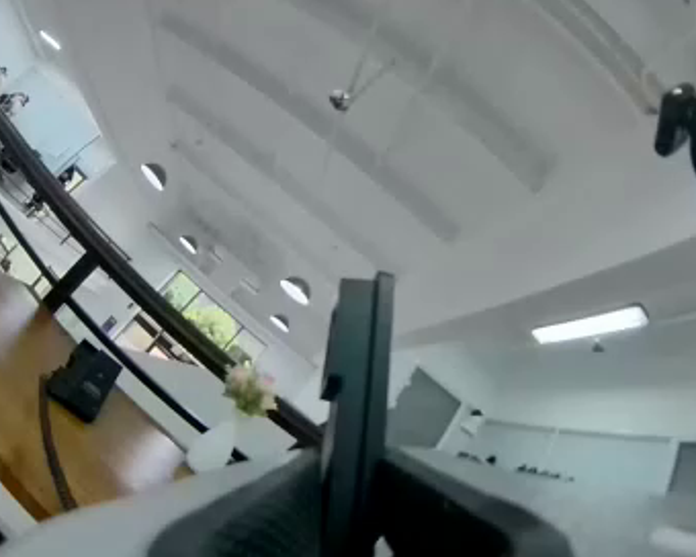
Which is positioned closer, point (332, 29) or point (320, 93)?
point (332, 29)

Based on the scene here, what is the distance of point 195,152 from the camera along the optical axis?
5.749 m

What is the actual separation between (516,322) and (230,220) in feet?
22.101

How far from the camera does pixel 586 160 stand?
2.188 m

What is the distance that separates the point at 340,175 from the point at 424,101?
1804mm

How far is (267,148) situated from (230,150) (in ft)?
2.926

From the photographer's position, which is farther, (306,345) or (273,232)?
(306,345)

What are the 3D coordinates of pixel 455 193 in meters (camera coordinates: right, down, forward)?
(1.260, -1.008, 3.507)

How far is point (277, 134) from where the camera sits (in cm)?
451.0

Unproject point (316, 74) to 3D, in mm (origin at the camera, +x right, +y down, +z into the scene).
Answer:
(-364, -2446, 3362)

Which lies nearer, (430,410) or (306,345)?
(430,410)

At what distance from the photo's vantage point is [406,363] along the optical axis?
4122 mm

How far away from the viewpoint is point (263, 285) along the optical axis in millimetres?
7450

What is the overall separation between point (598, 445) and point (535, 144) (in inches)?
117.29

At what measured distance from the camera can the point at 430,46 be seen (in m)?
2.381

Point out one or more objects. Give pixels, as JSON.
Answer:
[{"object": "handset", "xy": [357, 392]}]

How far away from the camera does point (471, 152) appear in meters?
2.997

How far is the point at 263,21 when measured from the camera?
307.1 centimetres
